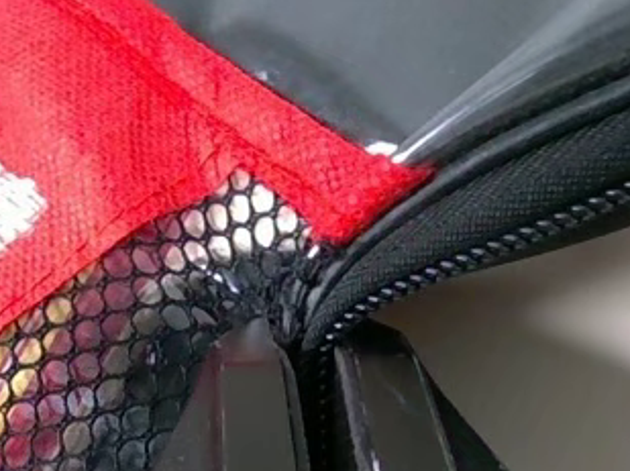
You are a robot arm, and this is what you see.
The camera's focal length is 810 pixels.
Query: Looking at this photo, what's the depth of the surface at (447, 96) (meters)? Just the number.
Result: 0.092
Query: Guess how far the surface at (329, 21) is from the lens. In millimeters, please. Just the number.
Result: 104
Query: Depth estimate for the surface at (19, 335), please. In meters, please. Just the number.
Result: 0.103
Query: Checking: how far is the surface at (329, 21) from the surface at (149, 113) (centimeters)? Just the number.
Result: 2.6
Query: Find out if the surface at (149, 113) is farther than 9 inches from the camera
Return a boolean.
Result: false
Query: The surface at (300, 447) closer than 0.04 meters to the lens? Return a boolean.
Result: false
